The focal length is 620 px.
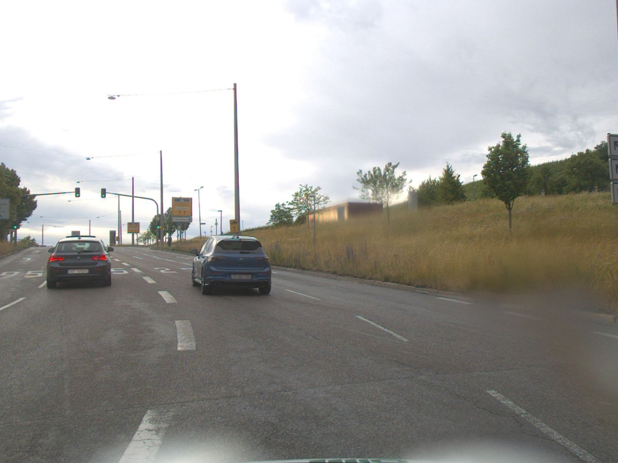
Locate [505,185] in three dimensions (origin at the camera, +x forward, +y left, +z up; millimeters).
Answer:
(32763, -10391, 2302)

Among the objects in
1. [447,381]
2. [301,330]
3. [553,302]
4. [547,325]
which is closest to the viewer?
[447,381]

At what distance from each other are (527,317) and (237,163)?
3485cm

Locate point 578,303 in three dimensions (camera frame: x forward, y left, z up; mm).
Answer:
(12950, -5663, -1445)

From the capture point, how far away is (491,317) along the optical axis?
11.9m

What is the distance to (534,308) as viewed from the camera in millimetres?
13680

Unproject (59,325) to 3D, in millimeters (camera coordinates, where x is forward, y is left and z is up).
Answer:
(11034, 4358, -1557)

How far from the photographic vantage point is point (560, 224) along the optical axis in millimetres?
32896

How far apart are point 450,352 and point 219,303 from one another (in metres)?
6.81

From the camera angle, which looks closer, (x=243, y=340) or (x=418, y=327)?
(x=243, y=340)

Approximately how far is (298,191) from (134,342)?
4730cm

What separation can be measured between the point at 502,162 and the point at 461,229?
697 centimetres

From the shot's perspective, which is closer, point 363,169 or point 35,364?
point 35,364

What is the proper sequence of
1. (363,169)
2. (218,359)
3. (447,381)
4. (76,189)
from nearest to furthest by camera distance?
(447,381) → (218,359) → (363,169) → (76,189)

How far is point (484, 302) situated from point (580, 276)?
7.70 feet

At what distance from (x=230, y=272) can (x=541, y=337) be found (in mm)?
7611

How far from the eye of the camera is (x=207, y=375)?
6970 mm

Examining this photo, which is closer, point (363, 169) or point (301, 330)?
point (301, 330)

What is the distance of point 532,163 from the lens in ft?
108

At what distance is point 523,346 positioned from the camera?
860 cm

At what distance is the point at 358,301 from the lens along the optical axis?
14231 mm

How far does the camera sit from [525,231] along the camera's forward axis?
3326 centimetres

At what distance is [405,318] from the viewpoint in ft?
37.4
